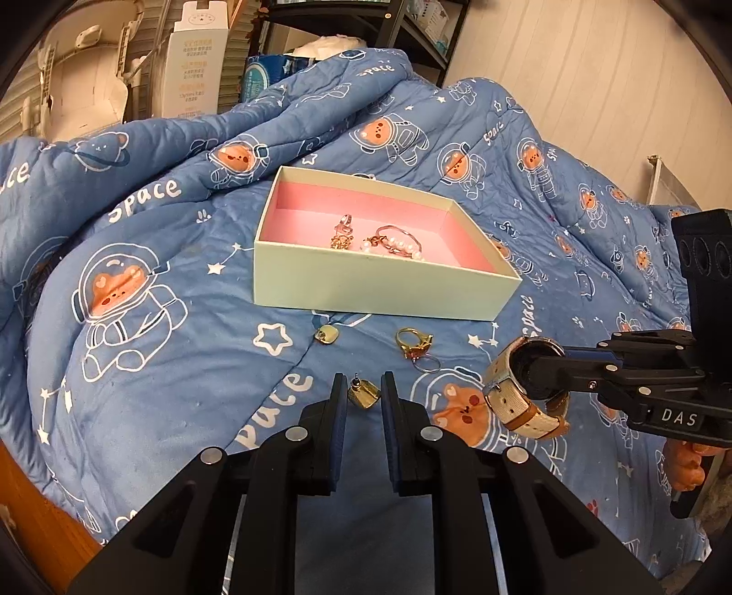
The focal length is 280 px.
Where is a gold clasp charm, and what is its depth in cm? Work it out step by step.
Position in the image: (414, 345)
Endpoints: (396, 338), (428, 350)
Span in the image = sqrt((428 - 396)^2 + (350 - 338)^2) = 34 px
Physical span ≈ 2.3 cm
Distance = focal length * physical span / span in the image = 280 * 2.3 / 34 = 18.9 cm
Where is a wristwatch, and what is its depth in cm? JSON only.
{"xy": [522, 392], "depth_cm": 10.7}
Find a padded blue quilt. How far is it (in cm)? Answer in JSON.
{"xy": [151, 366], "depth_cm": 11.2}
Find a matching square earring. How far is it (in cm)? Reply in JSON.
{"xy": [326, 335], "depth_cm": 17.5}
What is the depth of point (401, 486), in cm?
6.5
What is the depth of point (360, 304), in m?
0.190
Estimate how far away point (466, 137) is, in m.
0.377
